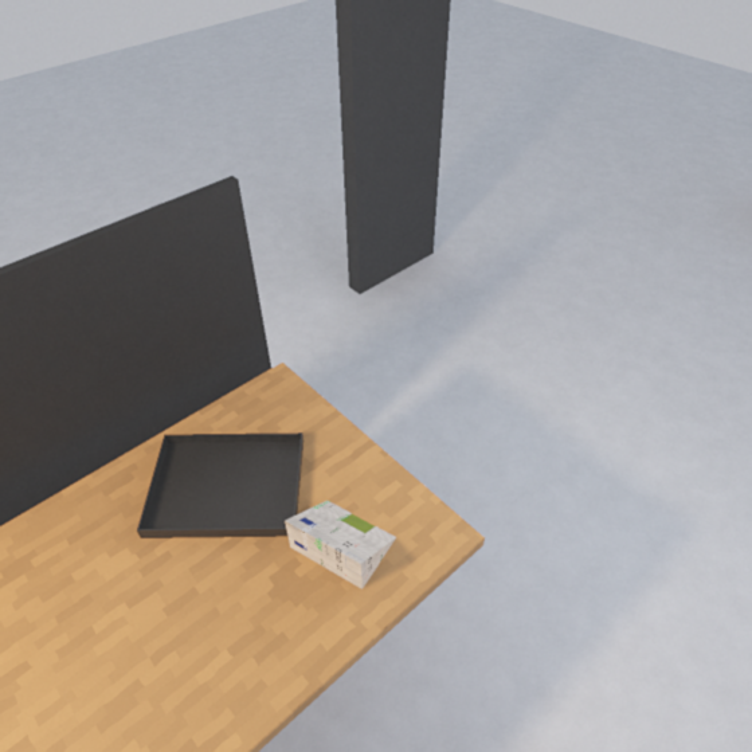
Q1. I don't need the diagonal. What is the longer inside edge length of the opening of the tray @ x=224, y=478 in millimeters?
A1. ~265 mm

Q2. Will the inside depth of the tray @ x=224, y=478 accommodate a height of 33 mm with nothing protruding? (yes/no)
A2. No

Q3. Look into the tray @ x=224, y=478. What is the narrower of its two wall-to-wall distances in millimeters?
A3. ~206 mm

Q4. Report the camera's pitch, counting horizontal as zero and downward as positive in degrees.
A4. ~46°

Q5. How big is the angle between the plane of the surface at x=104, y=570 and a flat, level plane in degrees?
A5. ~0°

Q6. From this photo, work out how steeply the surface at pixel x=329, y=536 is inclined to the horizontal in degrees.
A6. ~37°

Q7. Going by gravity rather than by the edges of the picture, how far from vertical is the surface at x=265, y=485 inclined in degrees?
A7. ~90°

